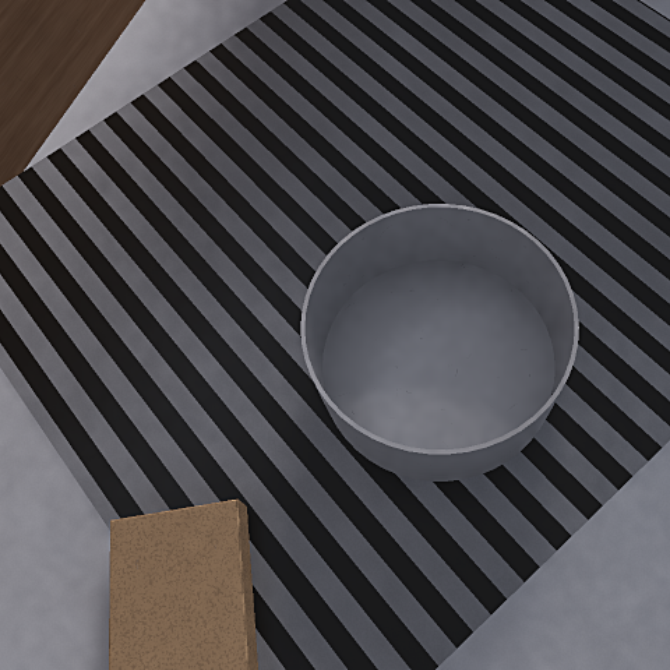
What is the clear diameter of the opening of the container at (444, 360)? Roughly 12.6 cm.
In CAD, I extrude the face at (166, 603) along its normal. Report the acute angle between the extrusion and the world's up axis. Roughly 0 deg.
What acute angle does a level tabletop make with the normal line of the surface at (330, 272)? Roughly 1 deg.
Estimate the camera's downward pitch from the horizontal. Roughly 64 deg.
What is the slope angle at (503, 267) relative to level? Roughly 88 deg.
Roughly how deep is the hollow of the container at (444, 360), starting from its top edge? Roughly 5.1 cm.
